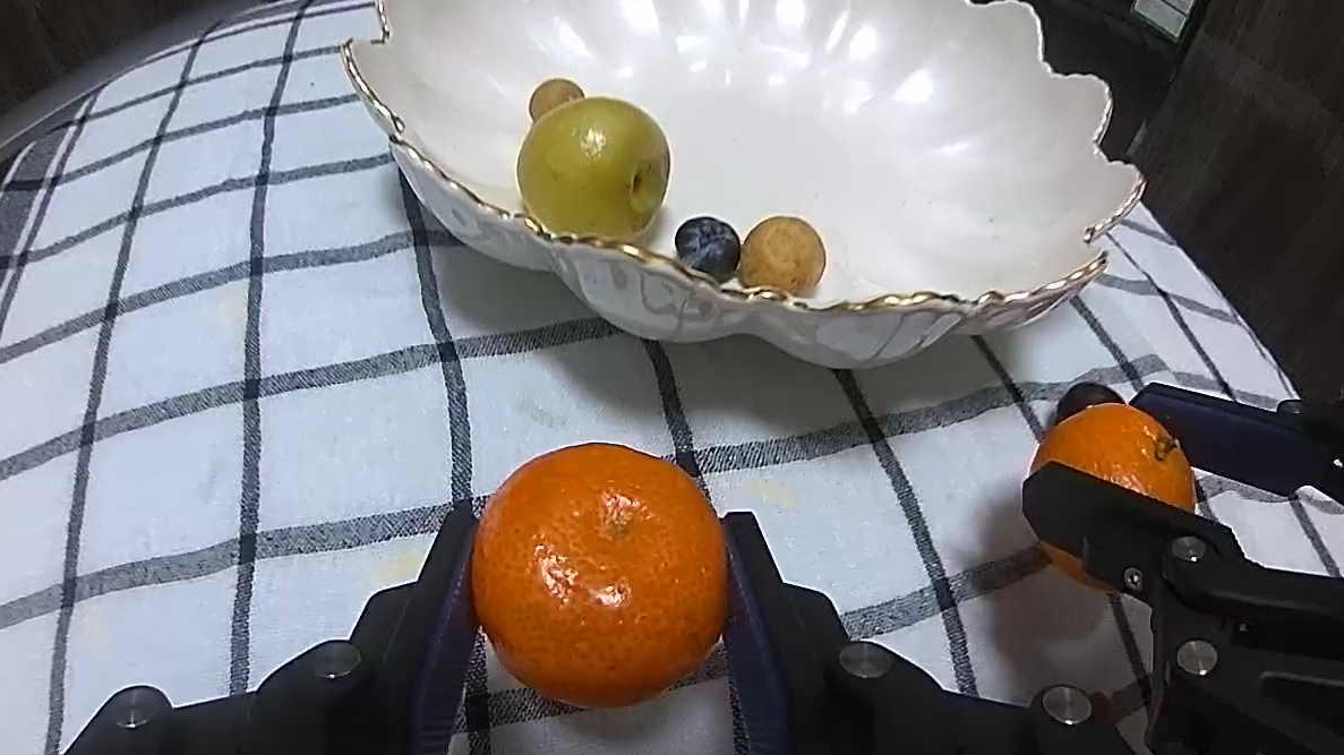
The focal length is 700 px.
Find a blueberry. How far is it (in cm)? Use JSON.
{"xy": [703, 240], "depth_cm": 21.4}
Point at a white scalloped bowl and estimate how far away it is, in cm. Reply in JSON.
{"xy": [822, 82], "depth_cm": 30.3}
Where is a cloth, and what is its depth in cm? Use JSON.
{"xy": [219, 383], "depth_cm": 19.5}
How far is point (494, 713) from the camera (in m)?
0.144
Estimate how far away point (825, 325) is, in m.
0.150
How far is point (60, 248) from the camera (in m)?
0.228
